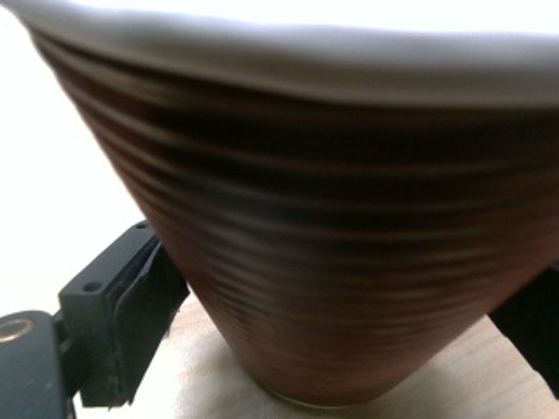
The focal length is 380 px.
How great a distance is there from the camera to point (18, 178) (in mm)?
172

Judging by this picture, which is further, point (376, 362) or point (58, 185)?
point (58, 185)

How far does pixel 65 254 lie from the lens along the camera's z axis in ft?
0.472

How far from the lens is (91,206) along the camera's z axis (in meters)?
0.160

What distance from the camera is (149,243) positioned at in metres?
0.081

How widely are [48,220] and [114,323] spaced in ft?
0.367

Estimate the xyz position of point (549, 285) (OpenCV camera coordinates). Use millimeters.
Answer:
(51, 14, 70)

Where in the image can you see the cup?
[357, 227]

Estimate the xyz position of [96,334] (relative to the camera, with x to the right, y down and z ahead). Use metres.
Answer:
(-0.031, 0.021, 0.065)

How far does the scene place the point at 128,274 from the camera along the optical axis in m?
0.072

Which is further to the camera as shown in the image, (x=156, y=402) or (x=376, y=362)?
(x=156, y=402)

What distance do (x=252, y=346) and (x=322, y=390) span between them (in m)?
0.020

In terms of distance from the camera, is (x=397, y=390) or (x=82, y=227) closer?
(x=397, y=390)

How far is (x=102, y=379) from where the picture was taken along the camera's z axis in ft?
0.225

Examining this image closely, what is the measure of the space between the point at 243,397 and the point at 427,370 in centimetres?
5.6

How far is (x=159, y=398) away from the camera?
0.108 meters

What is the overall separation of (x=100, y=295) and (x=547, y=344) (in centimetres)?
8.3

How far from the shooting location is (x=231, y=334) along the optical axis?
0.076 meters
